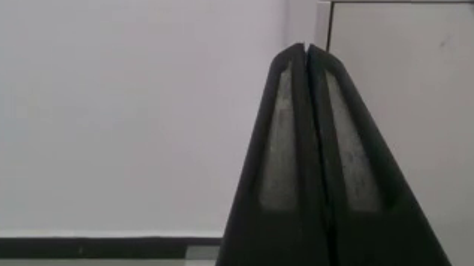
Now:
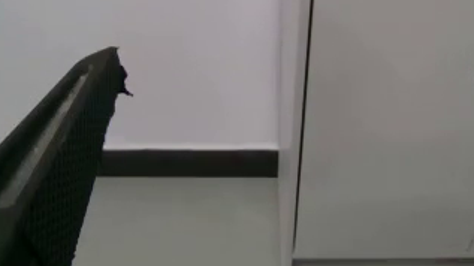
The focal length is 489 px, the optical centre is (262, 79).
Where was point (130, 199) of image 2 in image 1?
out of view
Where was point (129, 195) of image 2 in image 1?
out of view
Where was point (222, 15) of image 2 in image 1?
[225, 129]
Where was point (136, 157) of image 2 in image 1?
[143, 244]
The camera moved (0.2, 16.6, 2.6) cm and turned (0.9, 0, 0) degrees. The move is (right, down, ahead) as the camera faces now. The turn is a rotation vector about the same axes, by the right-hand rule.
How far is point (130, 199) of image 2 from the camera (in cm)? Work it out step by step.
In image 1: out of view, so can't triangulate
Depth ≈ 79.8 cm
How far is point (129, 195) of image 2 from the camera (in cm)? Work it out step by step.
In image 1: out of view, so can't triangulate
Depth ≈ 80.5 cm
